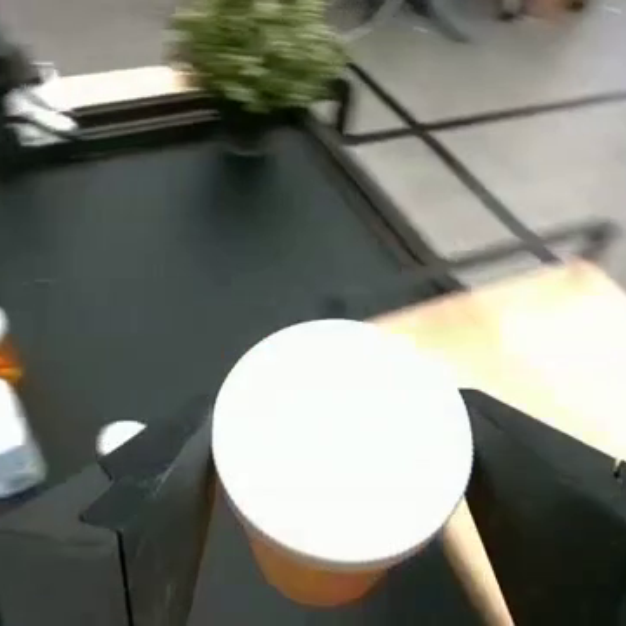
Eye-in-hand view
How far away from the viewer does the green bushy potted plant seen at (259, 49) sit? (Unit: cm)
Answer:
Around 52.1 cm.
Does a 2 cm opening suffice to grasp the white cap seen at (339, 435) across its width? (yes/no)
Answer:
No.
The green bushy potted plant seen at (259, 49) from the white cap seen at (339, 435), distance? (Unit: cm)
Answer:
Around 50.6 cm.
